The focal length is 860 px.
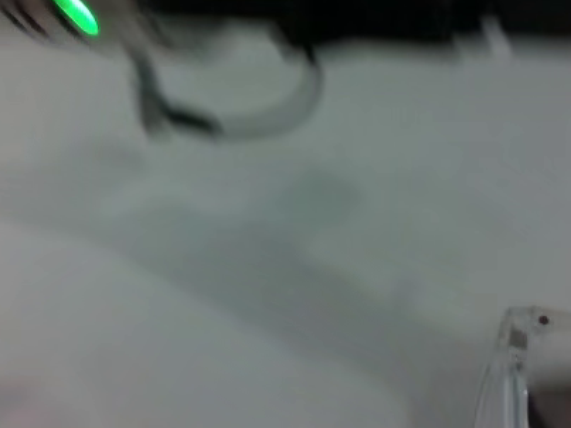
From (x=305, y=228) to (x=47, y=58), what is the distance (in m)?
0.277

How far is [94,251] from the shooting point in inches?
18.59

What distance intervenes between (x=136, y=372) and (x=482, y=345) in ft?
0.548

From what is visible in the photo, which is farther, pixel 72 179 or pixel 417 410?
pixel 72 179

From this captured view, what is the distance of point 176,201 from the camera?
0.510m

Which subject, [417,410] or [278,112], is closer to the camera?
[417,410]

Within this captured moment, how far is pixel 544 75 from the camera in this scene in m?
0.621

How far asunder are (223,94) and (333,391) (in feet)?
0.922

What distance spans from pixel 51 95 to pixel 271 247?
226 millimetres

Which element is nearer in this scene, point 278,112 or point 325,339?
point 325,339

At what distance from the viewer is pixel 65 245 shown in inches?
18.76

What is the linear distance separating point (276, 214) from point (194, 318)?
9.4 cm

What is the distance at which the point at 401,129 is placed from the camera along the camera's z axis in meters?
0.568

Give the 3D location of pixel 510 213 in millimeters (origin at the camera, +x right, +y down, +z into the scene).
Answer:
(132, 0, 500)

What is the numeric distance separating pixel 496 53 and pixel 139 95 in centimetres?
26.7

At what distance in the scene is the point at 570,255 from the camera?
0.473 meters

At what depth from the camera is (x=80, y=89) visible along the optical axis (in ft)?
2.011

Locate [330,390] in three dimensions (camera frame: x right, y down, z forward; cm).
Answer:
(2.1, 8.1, 39.4)

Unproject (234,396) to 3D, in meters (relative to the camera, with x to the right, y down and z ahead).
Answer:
(-0.023, 0.083, 0.391)

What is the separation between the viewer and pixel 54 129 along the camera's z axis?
57.2 centimetres

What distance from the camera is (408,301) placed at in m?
0.442
